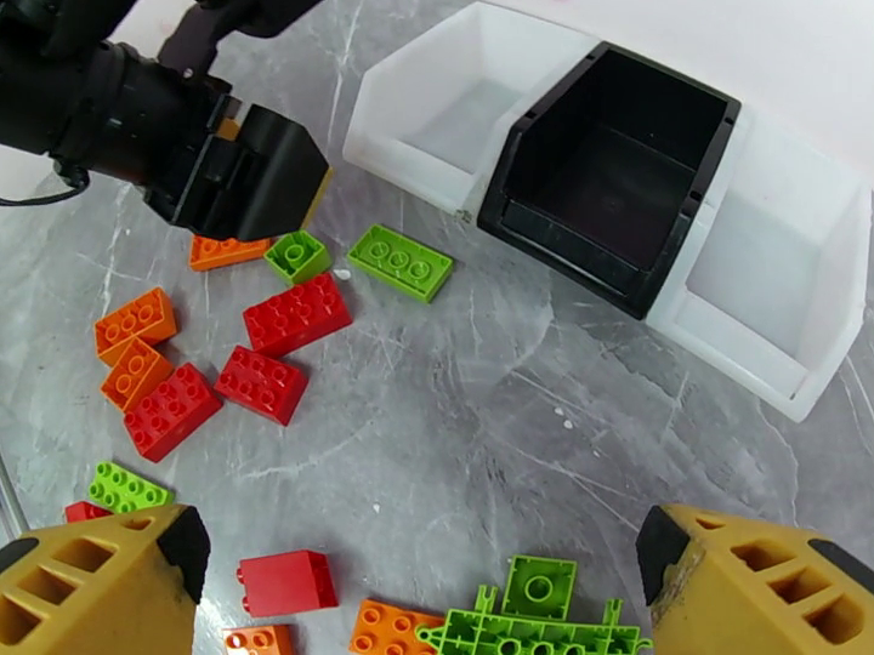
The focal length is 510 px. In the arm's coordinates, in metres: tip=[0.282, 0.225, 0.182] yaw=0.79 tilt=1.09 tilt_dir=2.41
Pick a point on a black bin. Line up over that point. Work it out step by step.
Black bin: pixel (606, 169)
Spot straight below the gripper: (457, 575)
Error right in the picture ≈ 0.130 m
Error up in the picture ≈ 0.275 m
Picture right, in the arm's axes = (cos(yaw), sin(yaw)) = (cos(0.79), sin(0.79)) = (0.704, 0.710)
Picture up, in the arm's axes = (-sin(yaw), cos(yaw)) = (-0.710, 0.704)
Move = error right × picture right + error up × picture up = 0.130 × (0.704, 0.710) + 0.275 × (-0.710, 0.704) = (-0.104, 0.286) m
Target = tip + move = (0.282, 0.225) + (-0.104, 0.286) = (0.178, 0.511) m
Distance to move = √((-0.104)² + 0.286²) = 0.304 m
Lined up to begin with (within 0.02 m)? 0.304 ≥ 0.02, so no
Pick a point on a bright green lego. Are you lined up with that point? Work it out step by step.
Bright green lego: pixel (410, 267)
Spot straight below the gripper: (457, 575)
Error right in the picture ≈ -0.022 m
Error up in the picture ≈ 0.187 m
Picture right, in the arm's axes = (cos(yaw), sin(yaw)) = (cos(0.79), sin(0.79)) = (0.704, 0.710)
Picture up, in the arm's axes = (-sin(yaw), cos(yaw)) = (-0.710, 0.704)
Move = error right × picture right + error up × picture up = -0.022 × (0.704, 0.710) + 0.187 × (-0.710, 0.704) = (-0.148, 0.116) m
Target = tip + move = (0.282, 0.225) + (-0.148, 0.116) = (0.134, 0.341) m
Distance to move = √((-0.148)² + 0.116²) = 0.188 m
Lined up (within 0.02 m)? 0.188 ≥ 0.02, so no
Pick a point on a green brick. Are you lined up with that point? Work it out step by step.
Green brick: pixel (299, 256)
Spot straight below the gripper: (457, 575)
Error right in the picture ≈ -0.095 m
Error up in the picture ≈ 0.196 m
Picture right, in the arm's axes = (cos(yaw), sin(yaw)) = (cos(0.79), sin(0.79)) = (0.704, 0.710)
Picture up, in the arm's axes = (-sin(yaw), cos(yaw)) = (-0.710, 0.704)
Move = error right × picture right + error up × picture up = -0.095 × (0.704, 0.710) + 0.196 × (-0.710, 0.704) = (-0.206, 0.071) m
Target = tip + move = (0.282, 0.225) + (-0.206, 0.071) = (0.076, 0.296) m
Distance to move = √((-0.206)² + 0.071²) = 0.218 m
Lined up (within 0.02 m)? 0.218 ≥ 0.02, so no
